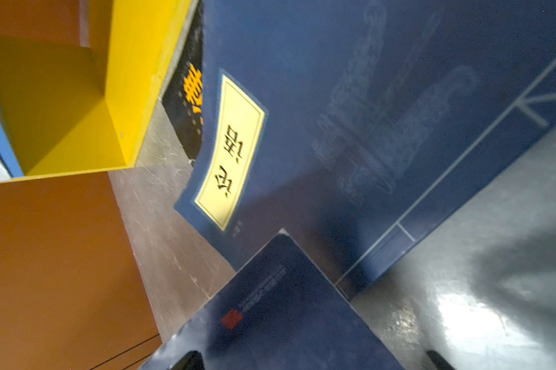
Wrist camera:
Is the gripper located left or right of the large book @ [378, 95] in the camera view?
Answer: left
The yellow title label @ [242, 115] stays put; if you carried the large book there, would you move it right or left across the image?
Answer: left
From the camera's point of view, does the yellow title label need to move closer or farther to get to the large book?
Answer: closer
